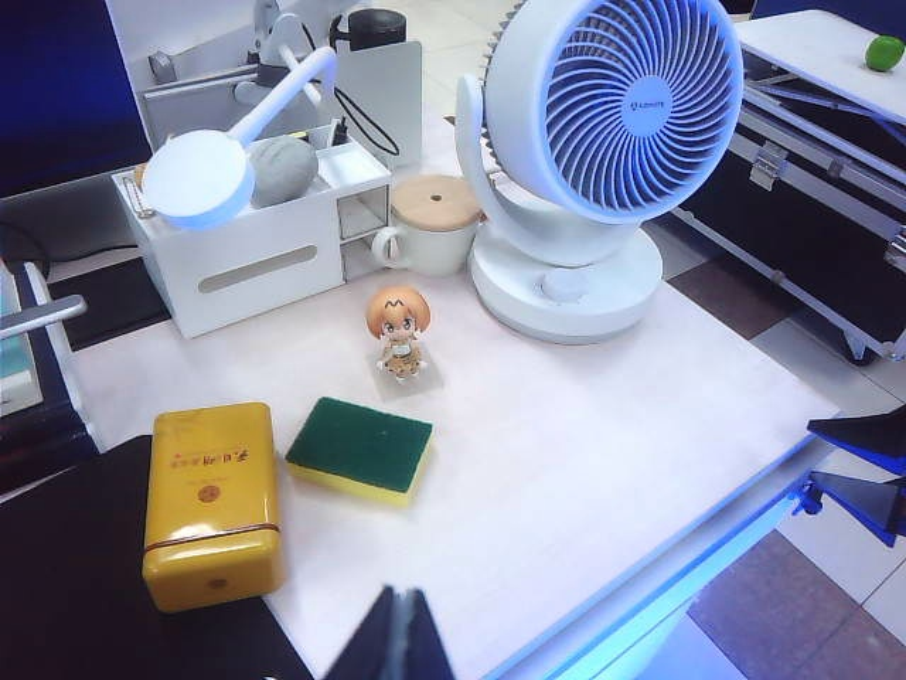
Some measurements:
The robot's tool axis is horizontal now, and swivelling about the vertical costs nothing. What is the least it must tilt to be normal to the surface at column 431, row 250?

Approx. 7°.

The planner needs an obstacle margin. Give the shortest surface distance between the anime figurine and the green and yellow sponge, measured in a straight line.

Approx. 4.8cm.

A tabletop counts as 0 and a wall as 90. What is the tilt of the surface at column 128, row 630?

Approx. 1°.

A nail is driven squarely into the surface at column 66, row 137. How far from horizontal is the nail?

Approx. 3°.

